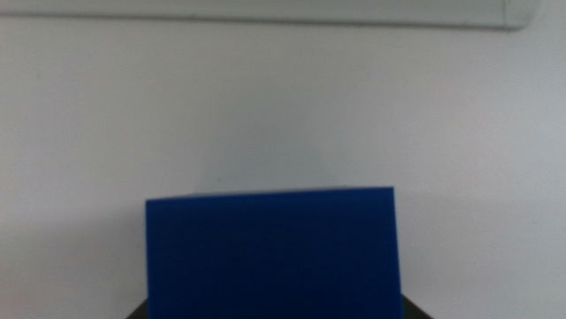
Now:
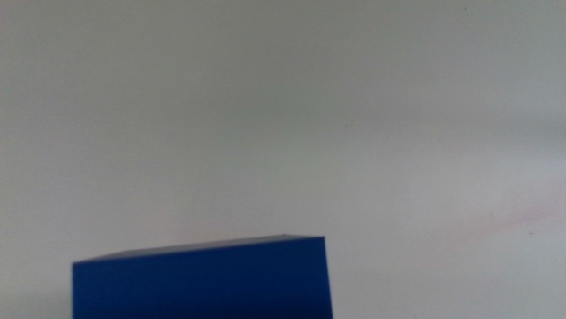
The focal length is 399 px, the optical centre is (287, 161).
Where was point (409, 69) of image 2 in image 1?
out of view
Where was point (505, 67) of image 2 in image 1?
out of view
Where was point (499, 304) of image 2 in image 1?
out of view
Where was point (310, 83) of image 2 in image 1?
out of view
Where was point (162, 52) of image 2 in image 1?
out of view
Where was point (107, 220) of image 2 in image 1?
out of view
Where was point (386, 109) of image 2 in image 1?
out of view
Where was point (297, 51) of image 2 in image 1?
out of view
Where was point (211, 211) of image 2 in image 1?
out of view
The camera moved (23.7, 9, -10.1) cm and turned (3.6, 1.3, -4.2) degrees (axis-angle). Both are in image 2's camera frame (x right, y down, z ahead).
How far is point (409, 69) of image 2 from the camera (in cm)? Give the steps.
In image 1: out of view, so can't triangulate
Depth by eye: about 22.9 cm
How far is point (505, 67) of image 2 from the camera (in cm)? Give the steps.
In image 1: out of view, so can't triangulate
Depth by eye: about 22.9 cm
